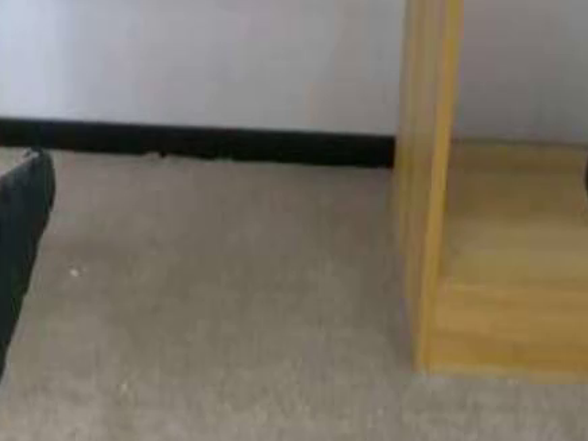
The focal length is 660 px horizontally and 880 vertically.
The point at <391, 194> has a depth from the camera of 109.8 centimetres.
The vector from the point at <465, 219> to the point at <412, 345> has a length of 15.4 centimetres.
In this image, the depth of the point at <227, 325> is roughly 86.6 centimetres.
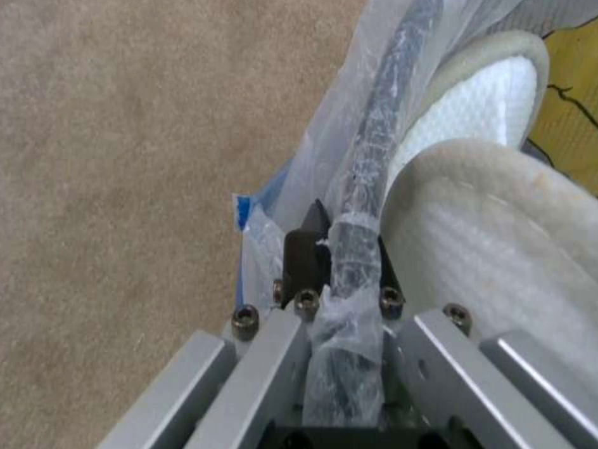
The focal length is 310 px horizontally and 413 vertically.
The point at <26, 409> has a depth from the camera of 27.8 centimetres.
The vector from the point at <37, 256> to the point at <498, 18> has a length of 41.0 centimetres.
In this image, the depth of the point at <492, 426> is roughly 6.2 centimetres.
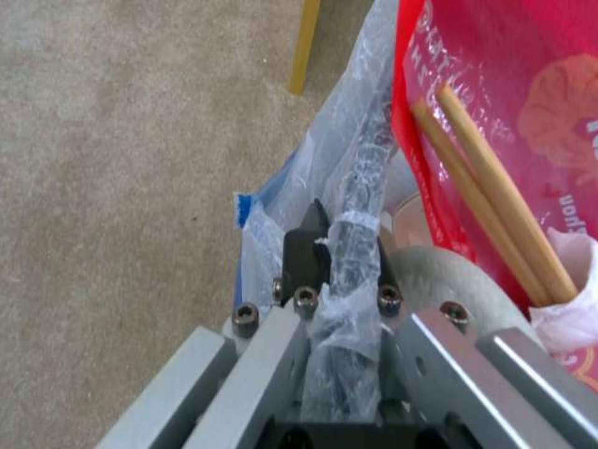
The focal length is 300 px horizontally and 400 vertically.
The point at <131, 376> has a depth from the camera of 35.2 centimetres.
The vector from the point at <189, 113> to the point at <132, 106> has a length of 9.0 centimetres.
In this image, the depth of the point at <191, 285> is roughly 40.3 centimetres.
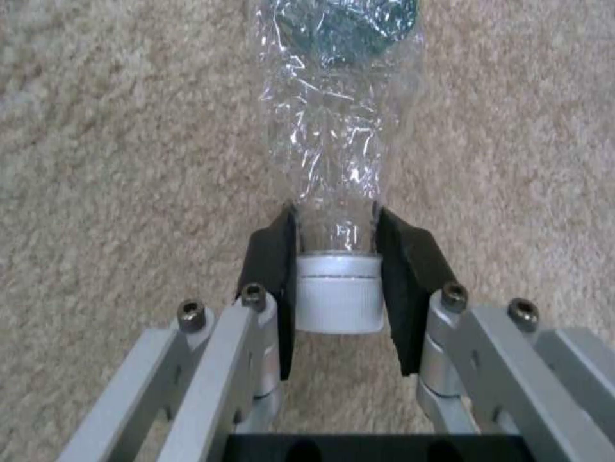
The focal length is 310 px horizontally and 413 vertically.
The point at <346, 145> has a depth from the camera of 12.5 centimetres.
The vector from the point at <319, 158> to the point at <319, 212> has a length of 1.6 centimetres.
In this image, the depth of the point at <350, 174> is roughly 12.5 centimetres.
